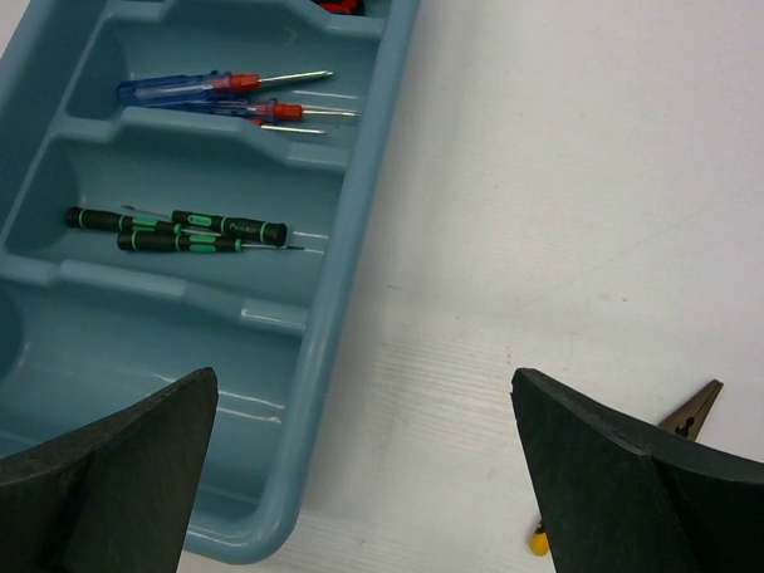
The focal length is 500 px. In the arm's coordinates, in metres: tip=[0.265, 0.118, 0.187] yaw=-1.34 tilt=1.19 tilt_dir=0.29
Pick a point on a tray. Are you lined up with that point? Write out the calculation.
Tray: pixel (78, 326)
Where the gripper would land if lowered vertically: (403, 436)
Offset right in the image ≈ -0.239 m
Offset up in the image ≈ 0.082 m
Image right, in the arm's axes = (cos(yaw), sin(yaw)) = (cos(-1.34), sin(-1.34)) = (0.229, -0.973)
Image up, in the arm's axes = (-sin(yaw), cos(yaw)) = (0.973, 0.229)
Move = offset right * image right + offset up * image up = -0.239 * (0.229, -0.973) + 0.082 * (0.973, 0.229) = (0.025, 0.251) m
New position = tip + move = (0.265, 0.118) + (0.025, 0.251) = (0.290, 0.369) m
Distance to move = sqrt(0.025^2 + 0.251^2) = 0.252 m
Lined up (within 0.02 m)? 0.252 >= 0.02, so no
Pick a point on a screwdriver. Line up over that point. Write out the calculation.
Screwdriver: pixel (167, 91)
Where the gripper would land if lowered vertically: (403, 436)
Offset right in the image ≈ -0.182 m
Offset up in the image ≈ 0.274 m
Image right, in the arm's axes = (cos(yaw), sin(yaw)) = (cos(-1.34), sin(-1.34)) = (0.229, -0.973)
Image up, in the arm's axes = (-sin(yaw), cos(yaw)) = (0.973, 0.229)
Move = offset right * image right + offset up * image up = -0.182 * (0.229, -0.973) + 0.274 * (0.973, 0.229) = (0.225, 0.240) m
New position = tip + move = (0.265, 0.118) + (0.225, 0.240) = (0.490, 0.358) m
Distance to move = sqrt(0.225^2 + 0.240^2) = 0.329 m
Lined up before the move (within 0.02 m)? 0.329 >= 0.02, so no
